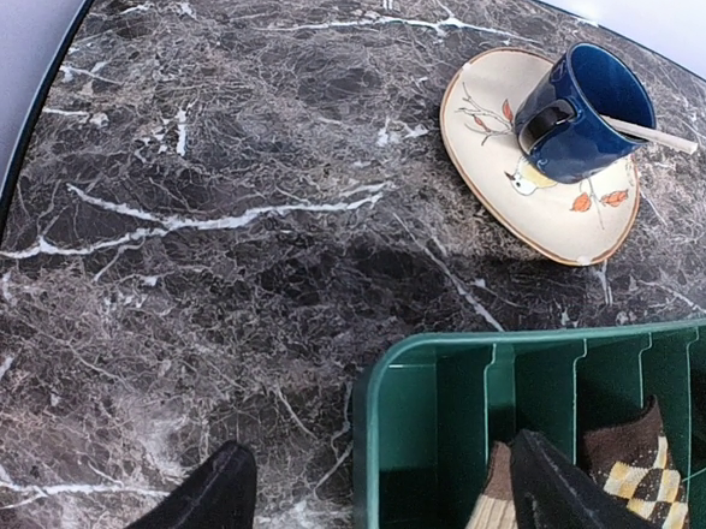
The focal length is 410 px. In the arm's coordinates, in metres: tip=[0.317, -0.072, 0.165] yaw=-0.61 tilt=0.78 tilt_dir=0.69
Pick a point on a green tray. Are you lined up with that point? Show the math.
Green tray: at (445, 396)
Spot straight below the gripper: (318, 412)
Offset right in the image ~ 0.075 m
Offset up in the image ~ 0.008 m
Image right, in the arm's axes = (cos(yaw), sin(yaw)) = (cos(-0.61), sin(-0.61)) = (0.820, -0.573)
Image up, in the arm's axes = (-sin(yaw), cos(yaw)) = (0.573, 0.820)
Move = offset right * image right + offset up * image up = 0.075 * (0.820, -0.573) + 0.008 * (0.573, 0.820) = (0.066, -0.036) m
New position = tip + move = (0.317, -0.072) + (0.066, -0.036) = (0.383, -0.108) m
Distance to move = sqrt(0.066**2 + (-0.036)**2) = 0.075 m
Lined up (within 0.02 m)? 0.075 >= 0.02, so no
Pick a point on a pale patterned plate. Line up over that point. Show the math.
Pale patterned plate: at (579, 223)
Spot straight below the gripper: (318, 412)
Offset right in the image ~ 0.205 m
Offset up in the image ~ 0.132 m
Image right, in the arm's axes = (cos(yaw), sin(yaw)) = (cos(-0.61), sin(-0.61)) = (0.820, -0.573)
Image up, in the arm's axes = (-sin(yaw), cos(yaw)) = (0.573, 0.820)
Move = offset right * image right + offset up * image up = 0.205 * (0.820, -0.573) + 0.132 * (0.573, 0.820) = (0.244, -0.009) m
New position = tip + move = (0.317, -0.072) + (0.244, -0.009) = (0.561, -0.081) m
Distance to move = sqrt(0.244**2 + (-0.009)**2) = 0.244 m
Already lined up (within 0.02 m)? 0.244 >= 0.02, so no
